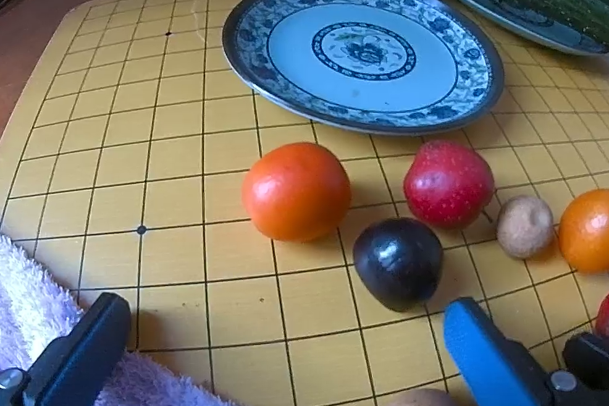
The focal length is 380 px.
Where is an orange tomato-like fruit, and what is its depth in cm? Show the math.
Pixel: (296, 191)
Edge pixels: (251, 220), (344, 168)
Apparent size = √((344 − 251)² + (220 − 168)²) = 107 px
Real size ≈ 3.2 cm
Distance from the camera = focal length × real size / apparent size = 380 × 3.2 / 107 = 11.4 cm
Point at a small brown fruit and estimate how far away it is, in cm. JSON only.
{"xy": [525, 227], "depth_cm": 11.1}
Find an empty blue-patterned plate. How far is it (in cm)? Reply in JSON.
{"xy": [478, 96], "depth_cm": 16.1}
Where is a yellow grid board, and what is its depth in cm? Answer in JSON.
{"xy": [154, 164], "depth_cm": 14.9}
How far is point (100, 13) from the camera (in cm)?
23.1
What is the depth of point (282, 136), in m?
0.158
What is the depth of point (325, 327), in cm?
11.2
